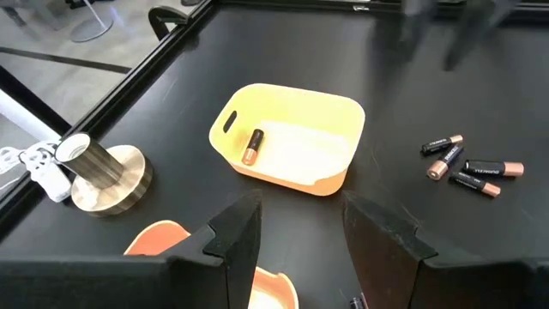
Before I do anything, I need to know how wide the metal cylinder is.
About 1.6 inches, judging by the image.
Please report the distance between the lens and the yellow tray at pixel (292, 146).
14.3 inches or so.
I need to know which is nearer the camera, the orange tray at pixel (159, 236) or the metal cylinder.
I'd say the orange tray.
